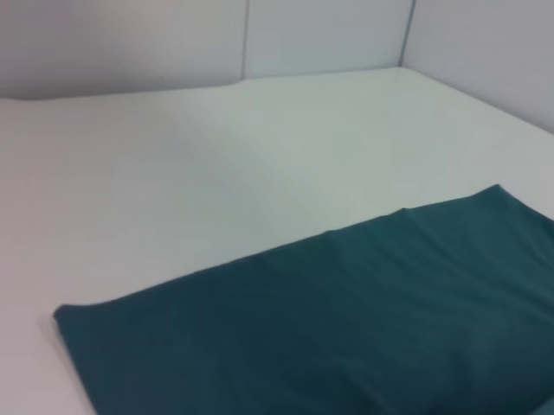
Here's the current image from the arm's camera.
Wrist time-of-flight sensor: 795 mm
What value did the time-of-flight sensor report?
795 mm
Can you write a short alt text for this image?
A dark teal cloth lies spread on a plain white table beside pale panels.
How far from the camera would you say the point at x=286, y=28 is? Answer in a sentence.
The picture puts the point at x=286, y=28 at a depth of 0.920 m.
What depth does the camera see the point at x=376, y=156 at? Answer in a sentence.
Measured from the camera, the point at x=376, y=156 is 0.713 m away.
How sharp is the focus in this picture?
Slightly soft
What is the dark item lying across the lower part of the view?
A piece of fabric
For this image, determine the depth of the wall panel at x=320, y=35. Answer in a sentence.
The estimated depth of the wall panel at x=320, y=35 from the camera is 0.966 m.
